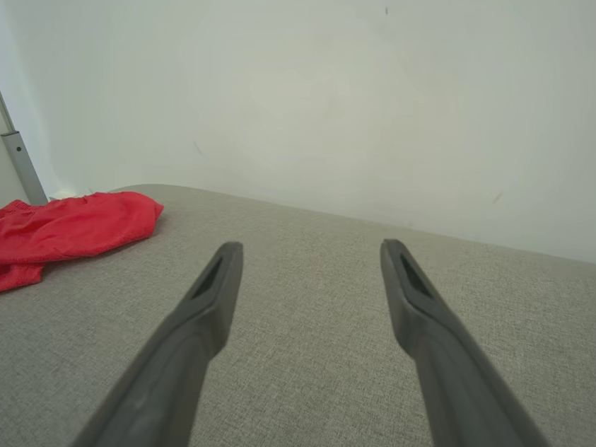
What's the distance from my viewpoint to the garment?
39.3 centimeters
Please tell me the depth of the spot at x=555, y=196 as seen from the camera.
43.0 centimeters
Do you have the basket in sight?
No
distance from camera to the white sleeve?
I don't see any white sleeve in this image.
